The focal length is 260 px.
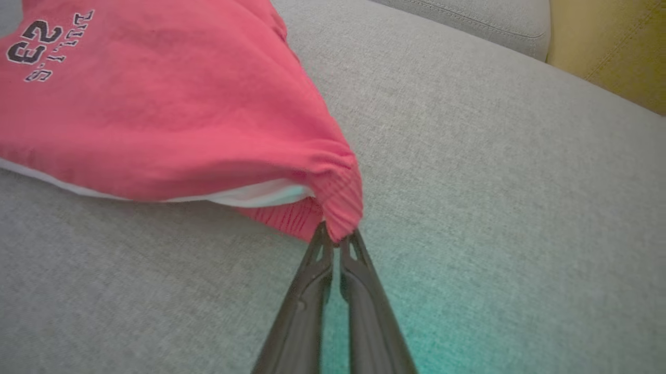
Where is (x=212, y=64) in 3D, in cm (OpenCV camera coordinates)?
(-5.6, -6.7, 11.7)

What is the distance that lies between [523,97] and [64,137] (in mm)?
285

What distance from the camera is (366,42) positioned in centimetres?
20.4

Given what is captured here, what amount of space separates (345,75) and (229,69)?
0.087m

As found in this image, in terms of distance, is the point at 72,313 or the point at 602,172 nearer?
the point at 72,313

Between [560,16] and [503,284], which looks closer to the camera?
[503,284]

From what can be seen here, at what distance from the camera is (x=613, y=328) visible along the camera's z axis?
11.1cm

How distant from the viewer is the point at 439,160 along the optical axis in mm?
146

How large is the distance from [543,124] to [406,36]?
5.24 inches

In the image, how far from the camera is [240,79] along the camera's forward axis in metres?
0.115

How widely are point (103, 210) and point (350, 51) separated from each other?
18.8cm

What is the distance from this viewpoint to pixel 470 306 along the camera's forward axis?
11.0cm

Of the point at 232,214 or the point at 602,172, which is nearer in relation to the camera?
the point at 232,214

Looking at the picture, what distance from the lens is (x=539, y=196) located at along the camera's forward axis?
142mm

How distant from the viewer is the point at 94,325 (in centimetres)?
9.9

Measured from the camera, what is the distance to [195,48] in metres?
0.119

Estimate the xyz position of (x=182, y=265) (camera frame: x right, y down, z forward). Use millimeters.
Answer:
(-65, 25, 109)

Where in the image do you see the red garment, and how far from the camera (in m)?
[156,104], 0.114 m
